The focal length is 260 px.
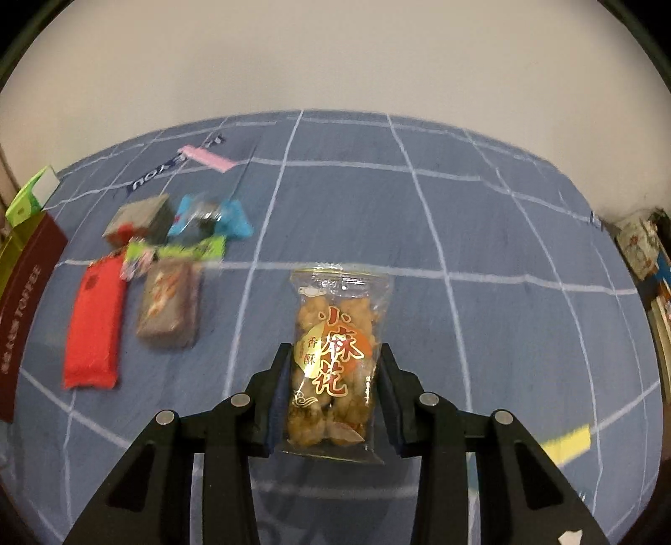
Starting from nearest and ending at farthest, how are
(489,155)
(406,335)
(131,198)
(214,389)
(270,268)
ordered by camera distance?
(214,389) < (406,335) < (270,268) < (131,198) < (489,155)

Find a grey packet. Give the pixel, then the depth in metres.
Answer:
(139,220), 0.147 metres

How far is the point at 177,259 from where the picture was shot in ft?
0.443

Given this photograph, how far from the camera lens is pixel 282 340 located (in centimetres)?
13.3

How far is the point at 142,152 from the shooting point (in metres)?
0.274

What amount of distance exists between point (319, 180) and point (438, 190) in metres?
0.109

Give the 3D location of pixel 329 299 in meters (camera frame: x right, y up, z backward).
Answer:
(-0.002, -0.007, -0.121)

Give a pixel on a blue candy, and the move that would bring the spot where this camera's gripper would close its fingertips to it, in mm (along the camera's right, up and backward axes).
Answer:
(210, 218), offset (-85, 81, -27)

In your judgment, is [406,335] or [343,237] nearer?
[406,335]

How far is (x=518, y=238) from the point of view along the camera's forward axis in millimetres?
188

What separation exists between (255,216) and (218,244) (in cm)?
3.9

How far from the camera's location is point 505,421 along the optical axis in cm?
6.0

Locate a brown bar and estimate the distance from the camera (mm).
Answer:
(170, 302), 117 mm

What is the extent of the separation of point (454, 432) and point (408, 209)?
6.81 inches

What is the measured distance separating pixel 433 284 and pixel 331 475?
12.5 centimetres

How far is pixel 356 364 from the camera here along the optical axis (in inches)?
4.00

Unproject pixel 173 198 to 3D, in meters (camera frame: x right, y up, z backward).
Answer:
(-0.154, 0.082, -0.201)

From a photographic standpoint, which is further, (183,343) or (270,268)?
(270,268)

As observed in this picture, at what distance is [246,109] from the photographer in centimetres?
31.9

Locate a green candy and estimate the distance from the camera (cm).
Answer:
[180, 252], 14.8 cm

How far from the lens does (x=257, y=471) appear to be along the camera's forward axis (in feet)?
0.308

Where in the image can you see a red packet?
[94, 327]
